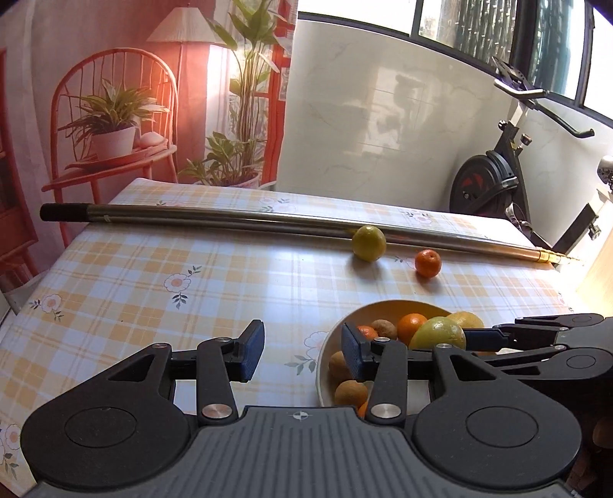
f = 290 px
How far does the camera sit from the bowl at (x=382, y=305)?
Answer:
0.284 metres
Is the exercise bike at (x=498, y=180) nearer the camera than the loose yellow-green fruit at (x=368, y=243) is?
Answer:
no
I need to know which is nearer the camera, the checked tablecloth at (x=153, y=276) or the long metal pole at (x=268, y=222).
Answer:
the checked tablecloth
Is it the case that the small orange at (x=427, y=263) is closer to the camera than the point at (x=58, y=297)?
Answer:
no
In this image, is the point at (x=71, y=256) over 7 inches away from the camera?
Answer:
yes
